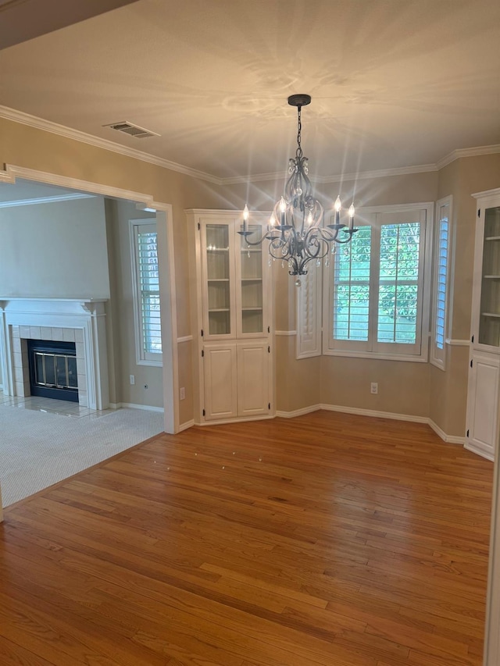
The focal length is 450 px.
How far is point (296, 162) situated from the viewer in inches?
121

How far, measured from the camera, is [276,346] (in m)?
5.25

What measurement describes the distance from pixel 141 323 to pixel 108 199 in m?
1.61

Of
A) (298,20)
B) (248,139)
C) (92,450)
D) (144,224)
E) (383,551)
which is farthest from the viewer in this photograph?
(144,224)

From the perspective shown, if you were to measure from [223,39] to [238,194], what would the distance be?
315 cm

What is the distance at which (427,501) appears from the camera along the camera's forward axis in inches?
132

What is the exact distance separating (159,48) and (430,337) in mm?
3857

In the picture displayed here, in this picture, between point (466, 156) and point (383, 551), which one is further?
point (466, 156)

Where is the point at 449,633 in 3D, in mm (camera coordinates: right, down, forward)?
(946, 1425, 2123)

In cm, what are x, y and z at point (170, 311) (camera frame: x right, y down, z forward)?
(-82, -23, 464)

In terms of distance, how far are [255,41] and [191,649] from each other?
285 centimetres

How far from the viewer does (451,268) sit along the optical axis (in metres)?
4.35

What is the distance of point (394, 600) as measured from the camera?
2.35 metres

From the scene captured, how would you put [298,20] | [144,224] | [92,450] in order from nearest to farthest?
1. [298,20]
2. [92,450]
3. [144,224]

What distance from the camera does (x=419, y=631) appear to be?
2.14m

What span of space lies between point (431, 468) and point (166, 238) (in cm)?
331

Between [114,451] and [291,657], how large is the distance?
2896mm

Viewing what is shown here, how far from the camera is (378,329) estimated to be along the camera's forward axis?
5.12 metres

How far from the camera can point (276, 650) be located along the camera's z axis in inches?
80.2

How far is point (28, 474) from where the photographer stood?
3.89 m

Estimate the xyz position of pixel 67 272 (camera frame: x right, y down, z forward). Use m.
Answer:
(-2.41, -0.81, 5.93)

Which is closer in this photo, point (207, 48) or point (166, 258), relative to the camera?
point (207, 48)

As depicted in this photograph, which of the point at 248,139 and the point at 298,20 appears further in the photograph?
the point at 248,139
